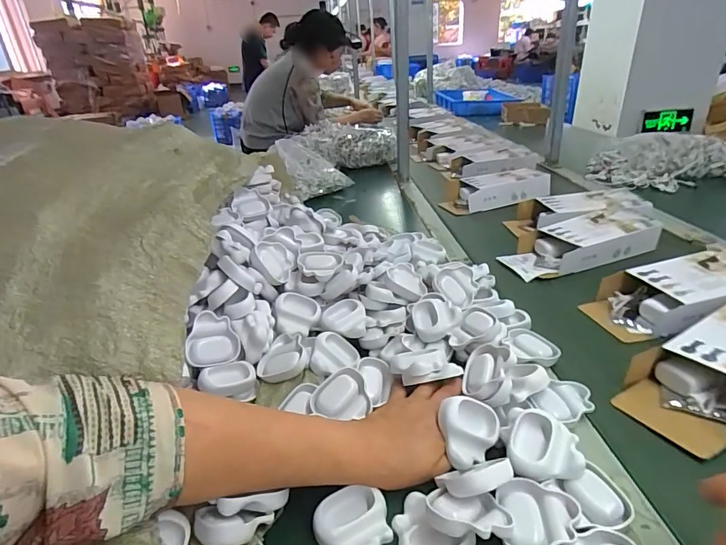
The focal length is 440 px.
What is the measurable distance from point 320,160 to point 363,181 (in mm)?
157

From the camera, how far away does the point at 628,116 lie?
2304 mm

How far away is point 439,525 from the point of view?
33.5 centimetres

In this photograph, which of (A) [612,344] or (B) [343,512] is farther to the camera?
(A) [612,344]

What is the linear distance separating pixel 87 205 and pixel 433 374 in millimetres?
416

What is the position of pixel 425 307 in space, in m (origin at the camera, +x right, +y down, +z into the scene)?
(0.082, 0.047, 0.579)

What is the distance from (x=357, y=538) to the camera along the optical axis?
34.9 centimetres

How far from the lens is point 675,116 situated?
7.322 ft

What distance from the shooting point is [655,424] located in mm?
432

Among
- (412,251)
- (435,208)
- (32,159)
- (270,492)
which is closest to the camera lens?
(270,492)

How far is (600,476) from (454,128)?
140.3 centimetres

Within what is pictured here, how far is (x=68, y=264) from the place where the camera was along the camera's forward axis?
1.363 ft

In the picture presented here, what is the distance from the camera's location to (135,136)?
2.052ft

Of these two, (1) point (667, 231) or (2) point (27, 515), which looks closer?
(2) point (27, 515)

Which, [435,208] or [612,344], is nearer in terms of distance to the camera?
[612,344]

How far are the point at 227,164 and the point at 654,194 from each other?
930mm

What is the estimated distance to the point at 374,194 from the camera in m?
1.179

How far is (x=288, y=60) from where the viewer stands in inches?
69.91

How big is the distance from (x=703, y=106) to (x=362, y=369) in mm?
2593

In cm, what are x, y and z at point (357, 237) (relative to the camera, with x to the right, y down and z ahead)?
(-0.9, -5.8, 73.8)

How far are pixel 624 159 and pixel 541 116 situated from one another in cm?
74.0

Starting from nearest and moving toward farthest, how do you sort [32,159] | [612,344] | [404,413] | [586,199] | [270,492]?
[270,492] → [404,413] → [32,159] → [612,344] → [586,199]

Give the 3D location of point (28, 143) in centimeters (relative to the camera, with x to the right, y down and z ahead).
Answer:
(-40.0, -15.5, 52.4)
